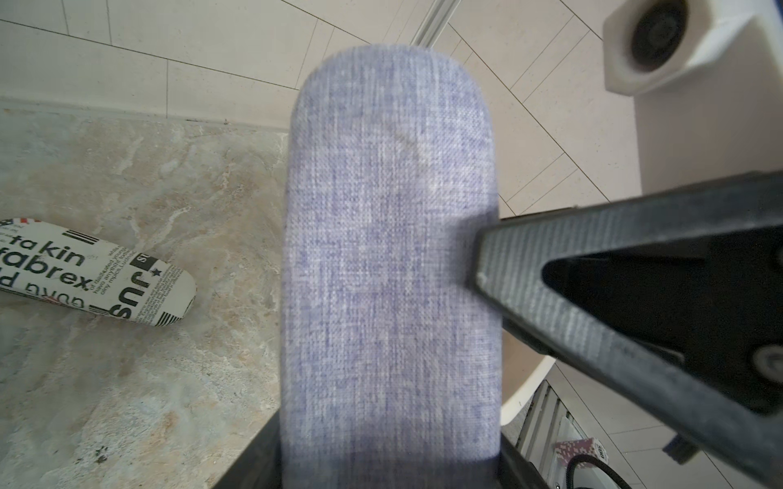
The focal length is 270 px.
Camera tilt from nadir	53°
